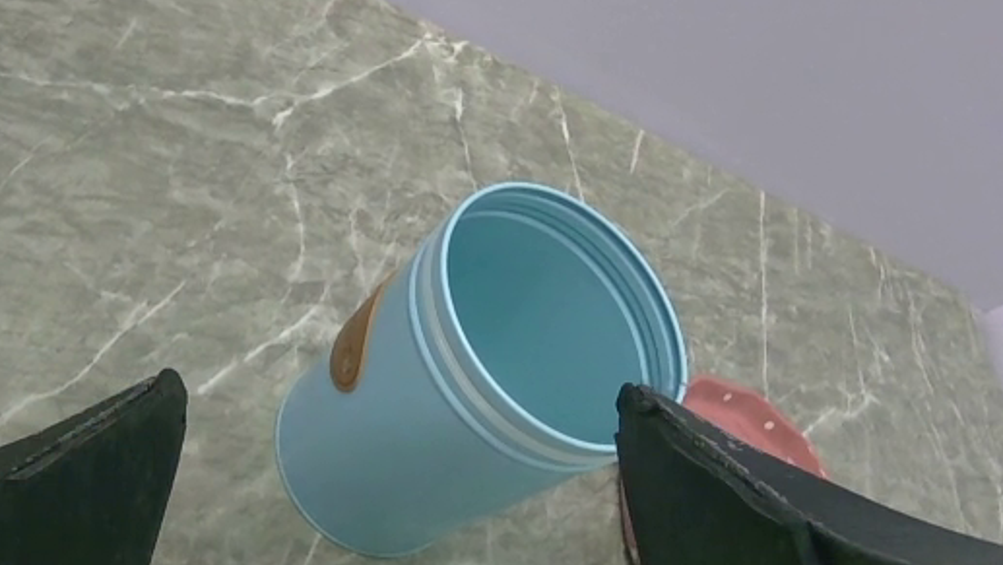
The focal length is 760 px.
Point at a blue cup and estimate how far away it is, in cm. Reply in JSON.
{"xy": [466, 387], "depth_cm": 23.8}
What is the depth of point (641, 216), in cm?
59.0
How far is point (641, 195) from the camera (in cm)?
60.4
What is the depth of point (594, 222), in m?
0.30
